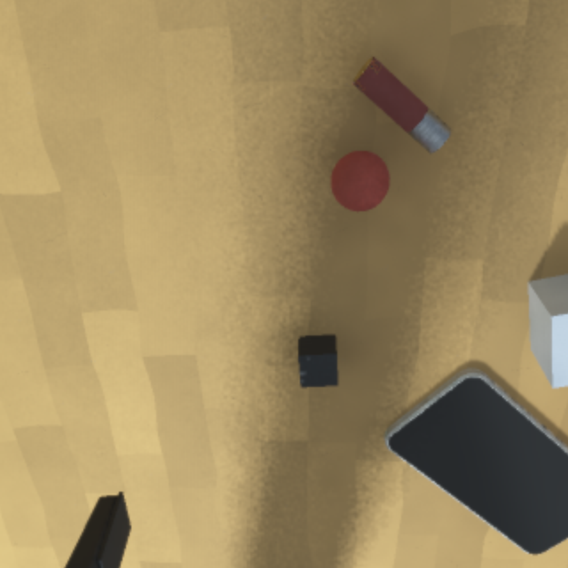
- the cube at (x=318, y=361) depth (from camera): 13.7 in
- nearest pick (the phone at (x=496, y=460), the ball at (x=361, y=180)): the ball
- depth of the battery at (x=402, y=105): 11.7 in
